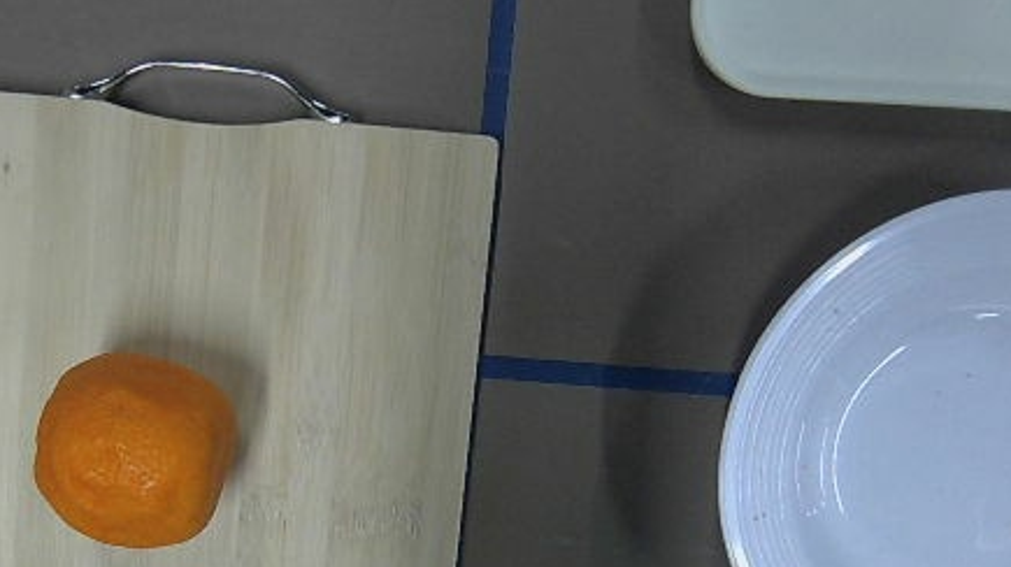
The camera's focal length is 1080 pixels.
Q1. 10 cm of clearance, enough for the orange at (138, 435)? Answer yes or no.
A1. Yes.

